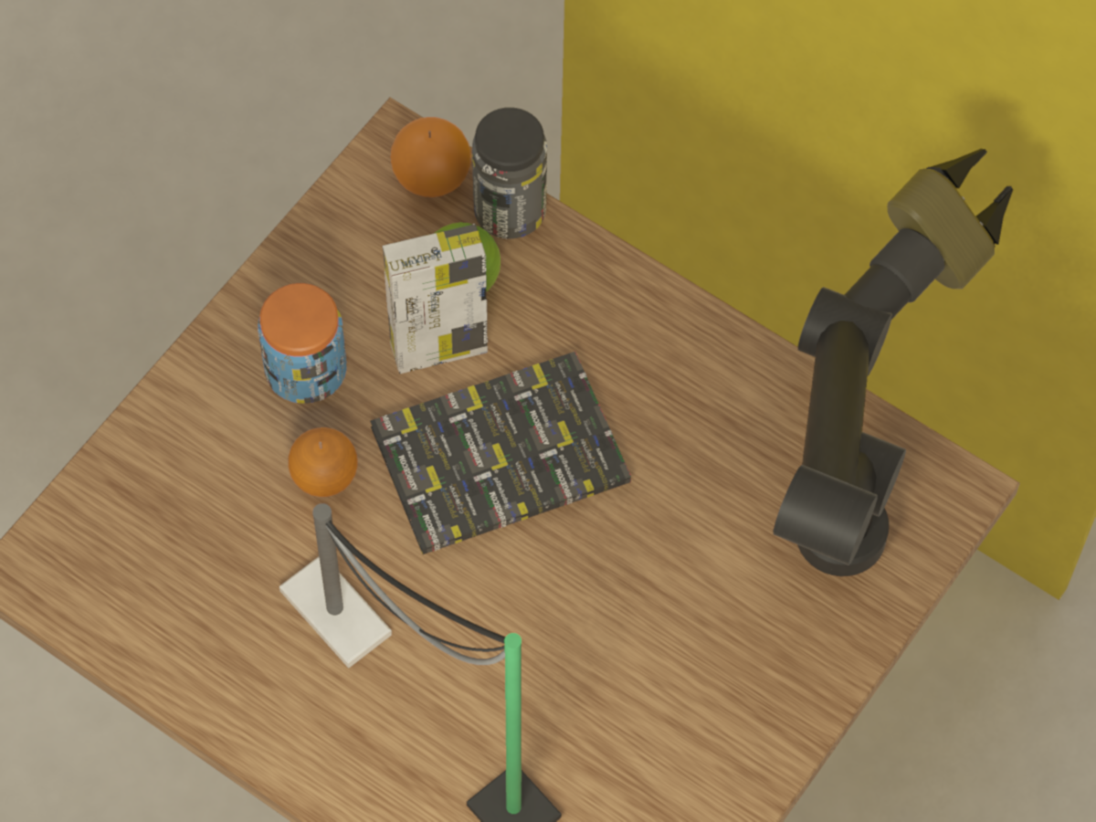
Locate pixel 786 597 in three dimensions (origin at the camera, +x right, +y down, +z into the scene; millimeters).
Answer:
(229, 179, 2868)

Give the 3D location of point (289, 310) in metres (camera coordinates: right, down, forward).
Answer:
(-0.249, -0.097, 2.883)

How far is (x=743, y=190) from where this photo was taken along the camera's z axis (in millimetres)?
3536

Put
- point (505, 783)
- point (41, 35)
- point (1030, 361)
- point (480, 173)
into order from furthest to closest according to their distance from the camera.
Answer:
point (41, 35) → point (1030, 361) → point (480, 173) → point (505, 783)

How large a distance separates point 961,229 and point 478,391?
501 millimetres

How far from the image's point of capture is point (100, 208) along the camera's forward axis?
13.457 feet

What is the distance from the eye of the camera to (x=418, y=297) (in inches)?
112.27

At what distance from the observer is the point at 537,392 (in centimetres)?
295.3

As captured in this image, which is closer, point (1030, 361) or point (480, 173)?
point (480, 173)

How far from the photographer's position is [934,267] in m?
2.926

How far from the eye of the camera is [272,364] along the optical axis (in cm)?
290.4

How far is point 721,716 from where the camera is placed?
2812 millimetres

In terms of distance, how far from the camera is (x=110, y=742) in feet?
12.284

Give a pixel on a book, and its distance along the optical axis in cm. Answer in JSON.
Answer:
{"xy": [500, 452], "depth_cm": 292.2}

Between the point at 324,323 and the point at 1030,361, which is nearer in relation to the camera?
the point at 324,323

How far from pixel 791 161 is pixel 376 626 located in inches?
34.62

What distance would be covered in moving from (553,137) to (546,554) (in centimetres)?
137.6

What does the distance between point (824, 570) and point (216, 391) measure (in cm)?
62.5
